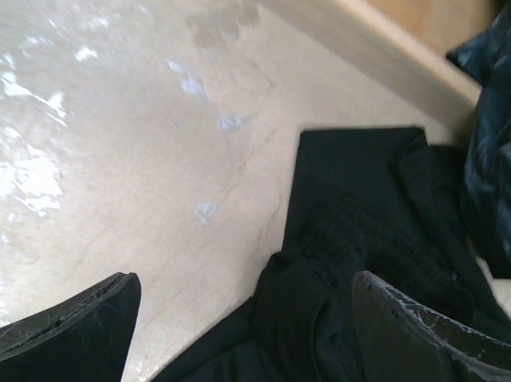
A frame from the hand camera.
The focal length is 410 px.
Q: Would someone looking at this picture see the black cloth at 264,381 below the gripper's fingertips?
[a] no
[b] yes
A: [b] yes
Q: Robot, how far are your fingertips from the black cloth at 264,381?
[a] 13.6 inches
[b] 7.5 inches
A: [b] 7.5 inches
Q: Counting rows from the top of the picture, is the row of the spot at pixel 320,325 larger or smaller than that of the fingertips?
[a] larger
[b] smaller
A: [a] larger
